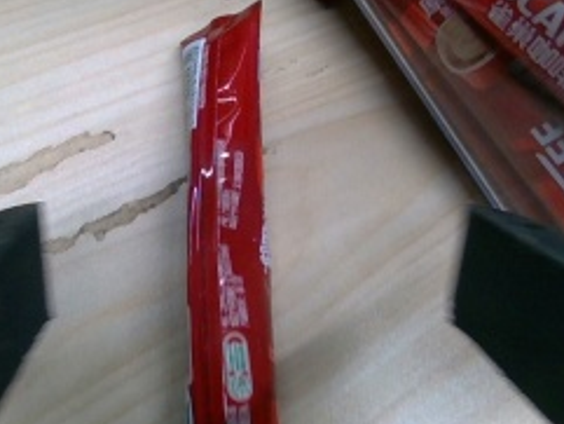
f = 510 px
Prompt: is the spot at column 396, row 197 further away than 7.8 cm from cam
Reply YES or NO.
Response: YES.

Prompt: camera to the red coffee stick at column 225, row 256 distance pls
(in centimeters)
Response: ~11.7 cm.

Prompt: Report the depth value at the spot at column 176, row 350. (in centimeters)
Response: ~12.0 cm.

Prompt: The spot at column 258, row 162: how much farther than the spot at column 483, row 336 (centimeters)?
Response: ~3.7 cm.

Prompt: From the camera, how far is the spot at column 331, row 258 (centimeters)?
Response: ~13.8 cm.

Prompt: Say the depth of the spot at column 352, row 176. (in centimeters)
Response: ~14.9 cm.

